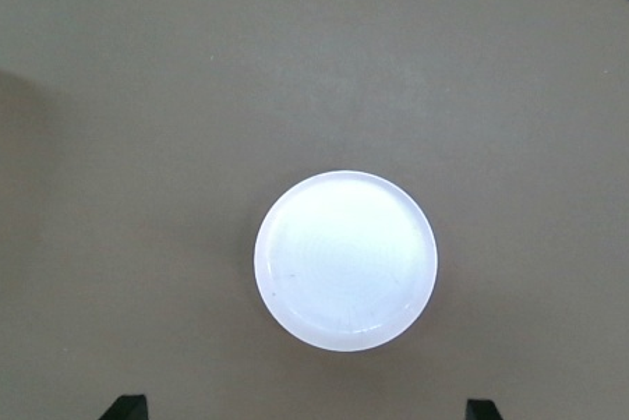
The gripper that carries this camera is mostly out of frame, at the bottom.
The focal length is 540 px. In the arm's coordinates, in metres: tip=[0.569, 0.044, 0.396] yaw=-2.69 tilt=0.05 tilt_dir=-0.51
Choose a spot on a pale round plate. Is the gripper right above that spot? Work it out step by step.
Pale round plate: at (346, 251)
Spot straight below the gripper: (346, 246)
Offset right in the image ≈ 0.000 m
Offset up in the image ≈ -0.007 m
Image right, in the arm's axes = (cos(yaw), sin(yaw)) = (cos(-2.69), sin(-2.69)) = (-0.900, -0.436)
Image up, in the arm's axes = (-sin(yaw), cos(yaw)) = (0.436, -0.900)
Move = offset right × image right + offset up × image up = 0.000 × (-0.900, -0.436) + (-0.007) × (0.436, -0.900) = (-0.003, 0.006) m
New position = tip + move = (0.569, 0.044) + (-0.003, 0.006) = (0.566, 0.050) m
Distance to move = √((-0.003)² + 0.006²) = 0.007 m
Lined up (within 0.02 m)? 0.007 < 0.02, so yes
